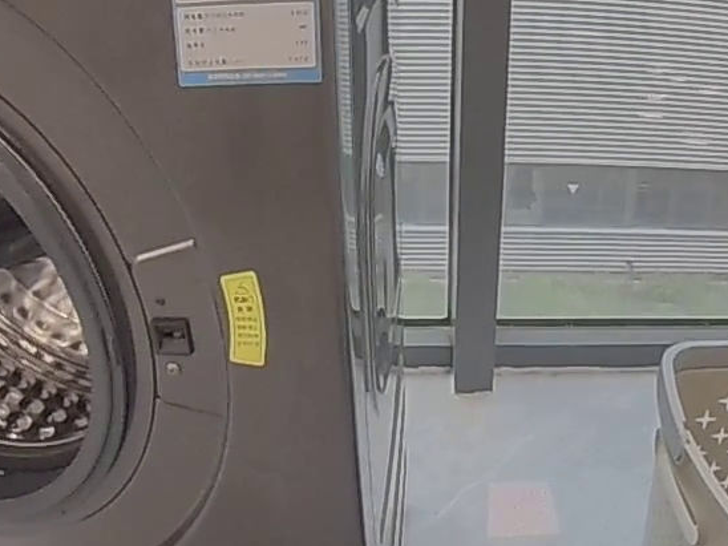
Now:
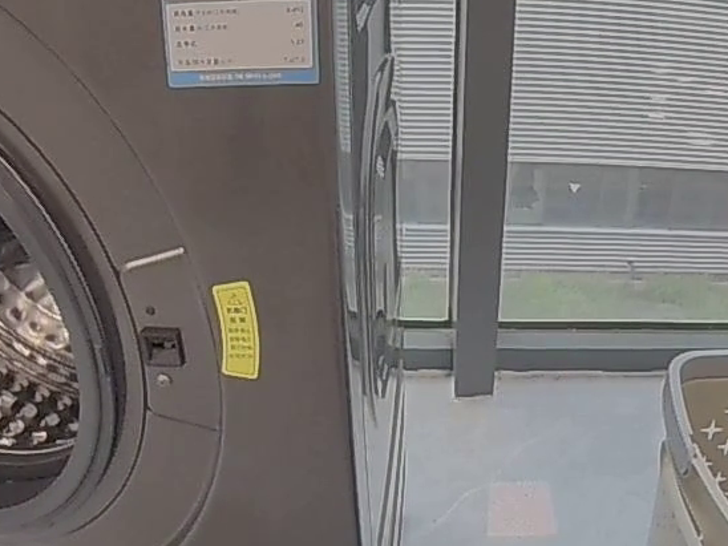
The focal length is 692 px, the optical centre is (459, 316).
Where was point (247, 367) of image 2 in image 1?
[254, 354]
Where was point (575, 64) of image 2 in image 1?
[571, 64]
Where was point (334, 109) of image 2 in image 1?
[336, 110]
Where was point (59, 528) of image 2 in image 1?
[69, 516]
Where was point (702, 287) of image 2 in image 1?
[699, 284]
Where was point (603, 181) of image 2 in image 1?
[600, 179]
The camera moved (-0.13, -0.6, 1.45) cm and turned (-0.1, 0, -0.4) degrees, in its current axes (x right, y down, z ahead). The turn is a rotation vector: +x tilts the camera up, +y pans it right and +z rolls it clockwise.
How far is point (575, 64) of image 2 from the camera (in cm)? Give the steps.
In image 1: (571, 64)
Lens distortion: too large to triangulate
Depth: about 104.6 cm
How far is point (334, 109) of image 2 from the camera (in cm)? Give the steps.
In image 1: (336, 110)
Lens distortion: too large to triangulate
Depth: about 29.1 cm
